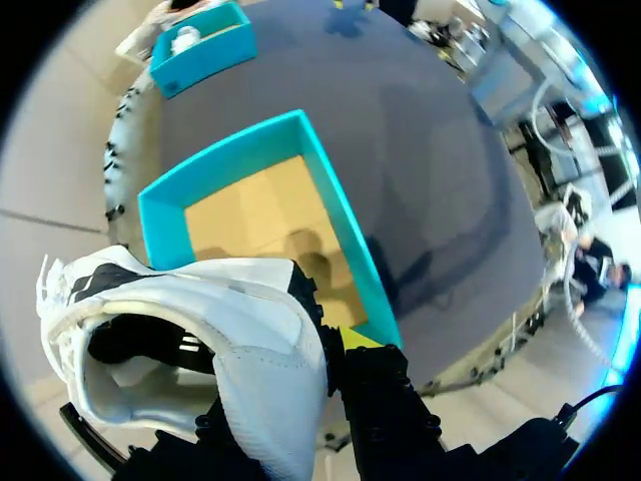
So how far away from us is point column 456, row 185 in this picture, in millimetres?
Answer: 415 mm
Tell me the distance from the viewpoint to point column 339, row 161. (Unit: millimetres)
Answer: 408 mm
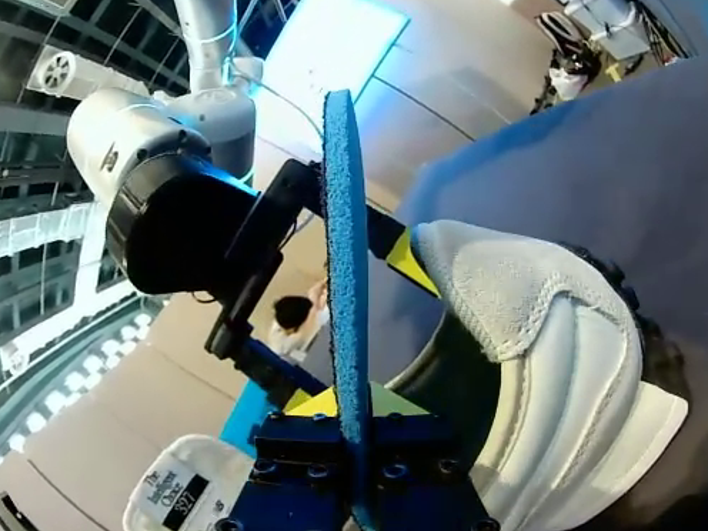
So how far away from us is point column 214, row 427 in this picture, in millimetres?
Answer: 1891 mm
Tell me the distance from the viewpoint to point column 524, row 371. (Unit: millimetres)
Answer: 60 mm
